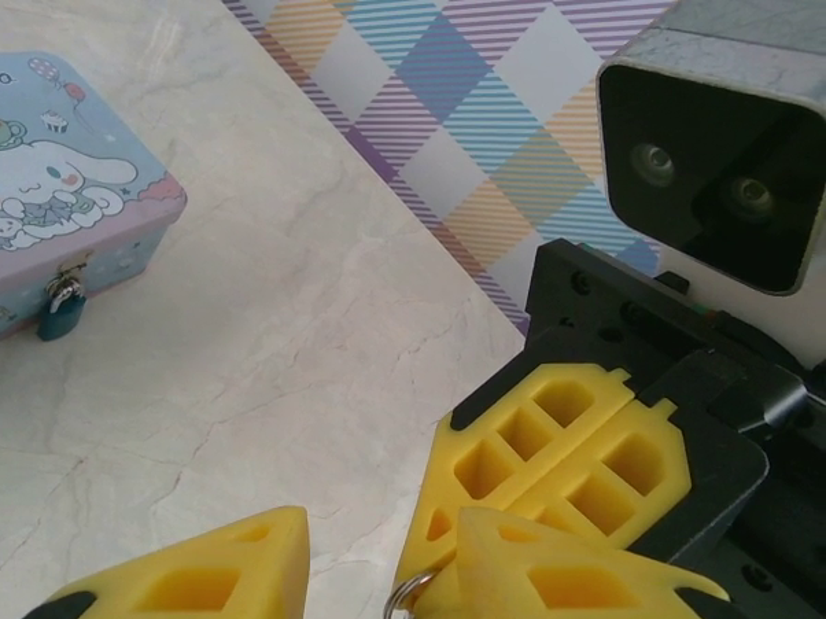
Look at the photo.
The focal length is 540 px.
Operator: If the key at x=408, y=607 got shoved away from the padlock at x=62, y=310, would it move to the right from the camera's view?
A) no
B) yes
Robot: B
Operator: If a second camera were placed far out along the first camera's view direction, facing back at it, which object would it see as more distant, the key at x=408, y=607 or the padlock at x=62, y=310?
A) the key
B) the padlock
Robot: A
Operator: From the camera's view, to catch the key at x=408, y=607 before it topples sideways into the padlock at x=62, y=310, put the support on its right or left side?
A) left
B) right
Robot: A
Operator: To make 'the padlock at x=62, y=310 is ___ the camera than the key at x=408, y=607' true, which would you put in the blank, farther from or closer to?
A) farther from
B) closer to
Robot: A
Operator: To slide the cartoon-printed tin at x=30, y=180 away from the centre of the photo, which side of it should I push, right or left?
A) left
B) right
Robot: B
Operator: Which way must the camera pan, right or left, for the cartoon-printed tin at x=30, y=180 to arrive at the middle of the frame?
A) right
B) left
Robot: B
